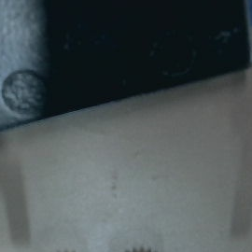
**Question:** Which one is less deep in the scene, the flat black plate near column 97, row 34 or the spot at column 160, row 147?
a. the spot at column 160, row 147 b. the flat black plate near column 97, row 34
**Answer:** b

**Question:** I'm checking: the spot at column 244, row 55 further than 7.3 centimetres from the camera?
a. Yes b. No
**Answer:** a

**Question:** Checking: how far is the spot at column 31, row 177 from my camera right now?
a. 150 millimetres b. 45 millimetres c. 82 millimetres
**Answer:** a

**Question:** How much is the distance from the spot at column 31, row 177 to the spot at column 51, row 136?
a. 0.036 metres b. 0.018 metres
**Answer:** b

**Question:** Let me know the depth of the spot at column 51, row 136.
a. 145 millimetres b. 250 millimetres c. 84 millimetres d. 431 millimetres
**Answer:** a

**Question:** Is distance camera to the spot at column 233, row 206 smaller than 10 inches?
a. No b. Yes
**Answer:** b

